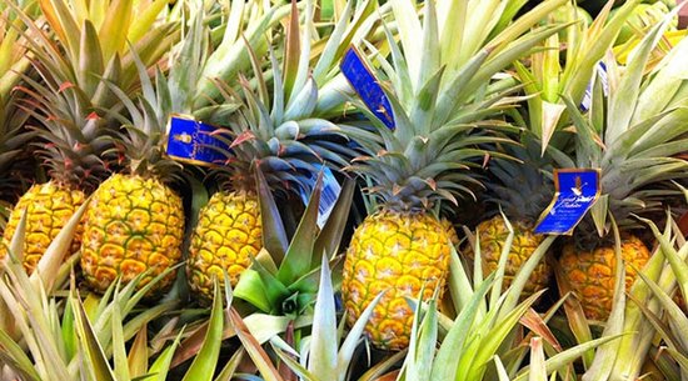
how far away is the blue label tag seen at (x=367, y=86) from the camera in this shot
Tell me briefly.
The distance from the camera to the blue label tag seen at (x=367, y=86) is 41.5 inches.
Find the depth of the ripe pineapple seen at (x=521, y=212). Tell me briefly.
The range from the camera to the ripe pineapple seen at (x=521, y=212) is 45.3 inches.
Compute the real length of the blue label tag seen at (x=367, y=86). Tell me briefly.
Physically, the blue label tag seen at (x=367, y=86) is about 3.7 inches in length.
